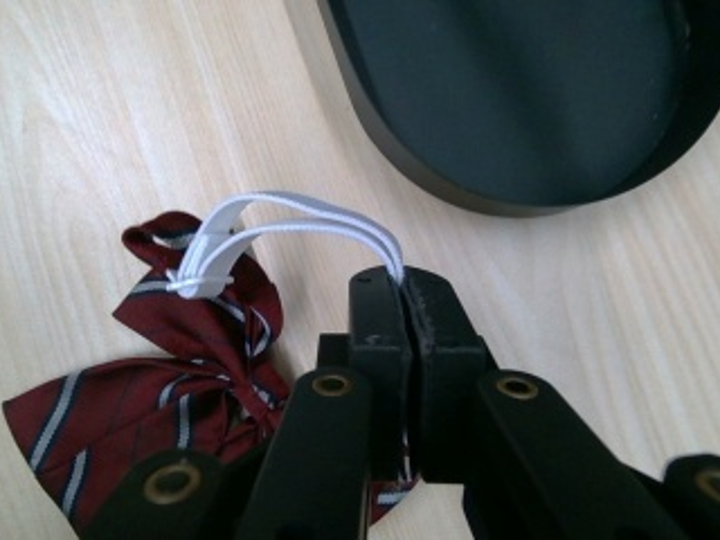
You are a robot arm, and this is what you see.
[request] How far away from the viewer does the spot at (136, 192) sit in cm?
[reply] 19.8
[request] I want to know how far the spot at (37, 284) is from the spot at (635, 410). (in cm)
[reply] 25.5
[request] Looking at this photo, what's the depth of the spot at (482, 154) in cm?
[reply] 20.8
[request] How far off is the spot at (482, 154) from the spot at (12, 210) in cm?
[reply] 19.6
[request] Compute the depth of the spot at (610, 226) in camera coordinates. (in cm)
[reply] 21.3
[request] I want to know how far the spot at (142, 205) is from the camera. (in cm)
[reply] 19.8
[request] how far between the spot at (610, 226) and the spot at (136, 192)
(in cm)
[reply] 20.1
